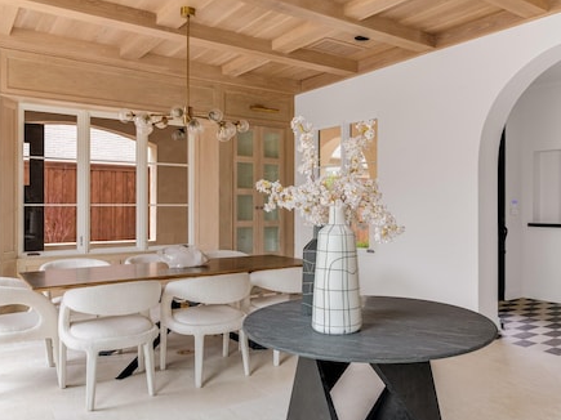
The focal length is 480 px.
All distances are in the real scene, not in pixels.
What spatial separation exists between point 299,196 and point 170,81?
4158 mm

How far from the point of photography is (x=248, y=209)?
255 inches

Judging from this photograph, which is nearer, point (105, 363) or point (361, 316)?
point (361, 316)

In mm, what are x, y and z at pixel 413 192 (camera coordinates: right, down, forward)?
(1341, -175, 4749)

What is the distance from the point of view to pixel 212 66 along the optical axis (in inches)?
234

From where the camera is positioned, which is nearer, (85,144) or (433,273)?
(433,273)

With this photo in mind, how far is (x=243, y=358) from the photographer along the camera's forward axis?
371 cm

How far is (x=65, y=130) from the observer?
554cm

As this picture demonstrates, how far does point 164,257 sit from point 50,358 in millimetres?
1126

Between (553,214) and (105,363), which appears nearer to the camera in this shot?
(105,363)

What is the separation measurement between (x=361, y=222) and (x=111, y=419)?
6.15 ft

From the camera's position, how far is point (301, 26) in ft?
14.9

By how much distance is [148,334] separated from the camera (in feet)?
10.4

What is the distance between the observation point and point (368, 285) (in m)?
5.40

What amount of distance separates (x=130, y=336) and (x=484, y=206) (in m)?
3.05

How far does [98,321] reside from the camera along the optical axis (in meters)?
3.28

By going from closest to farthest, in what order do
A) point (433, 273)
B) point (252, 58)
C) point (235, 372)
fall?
point (235, 372) → point (433, 273) → point (252, 58)

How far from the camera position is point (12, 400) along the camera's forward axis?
3.18 meters

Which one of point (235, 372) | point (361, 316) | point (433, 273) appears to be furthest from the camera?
point (433, 273)

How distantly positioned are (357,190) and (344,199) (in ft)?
0.24

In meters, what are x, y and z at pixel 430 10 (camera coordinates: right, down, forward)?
(1.27, -1.69, 3.98)

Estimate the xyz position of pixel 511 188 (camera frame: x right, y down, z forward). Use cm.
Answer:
(301, -28, 603)

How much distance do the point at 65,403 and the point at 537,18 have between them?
4.38 meters
